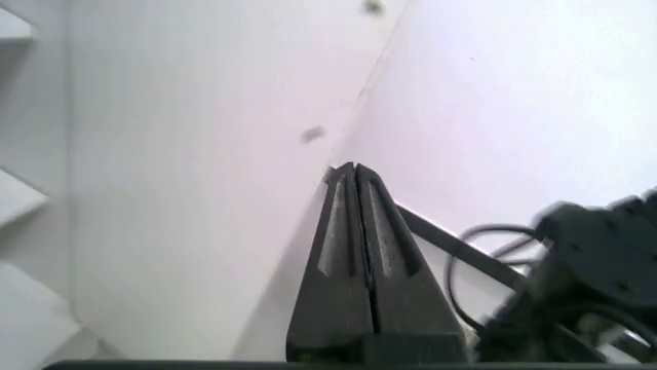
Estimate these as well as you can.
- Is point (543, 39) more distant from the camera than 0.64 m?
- no
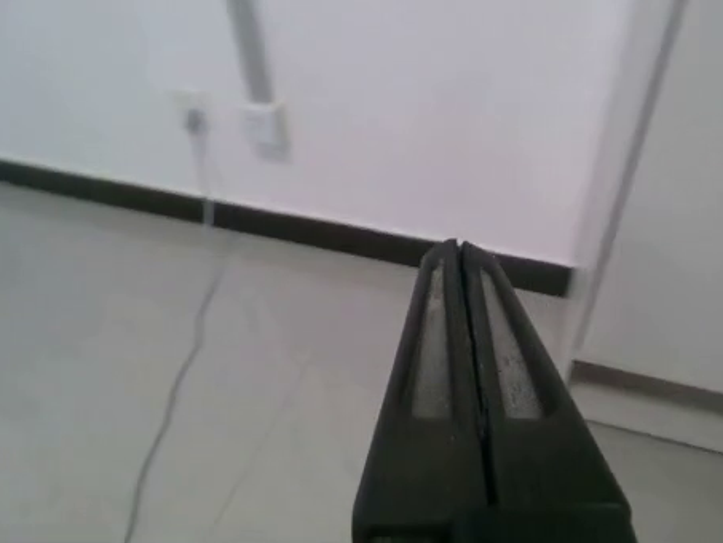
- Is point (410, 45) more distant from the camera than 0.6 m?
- yes
